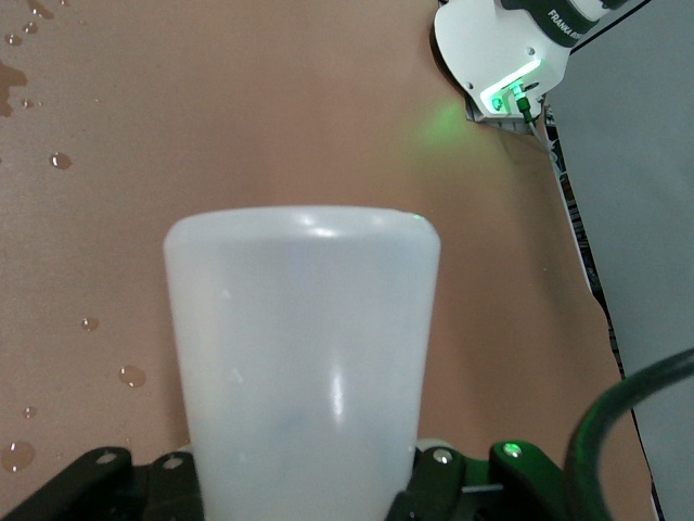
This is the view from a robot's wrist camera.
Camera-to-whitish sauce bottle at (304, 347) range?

9 cm

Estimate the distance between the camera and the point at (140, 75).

30 cm

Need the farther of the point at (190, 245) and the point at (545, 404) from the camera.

The point at (545, 404)

